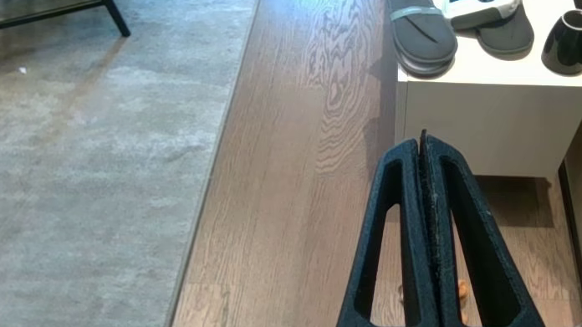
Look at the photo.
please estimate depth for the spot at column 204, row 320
~1.21 metres

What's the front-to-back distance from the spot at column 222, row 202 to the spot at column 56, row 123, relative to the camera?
~0.23 metres

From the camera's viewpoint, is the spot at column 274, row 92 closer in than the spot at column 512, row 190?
no

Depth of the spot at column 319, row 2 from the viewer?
~1.85 metres

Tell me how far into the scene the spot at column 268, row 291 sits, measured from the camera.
~1.23 metres

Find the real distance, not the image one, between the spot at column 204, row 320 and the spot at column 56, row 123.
~0.77 metres

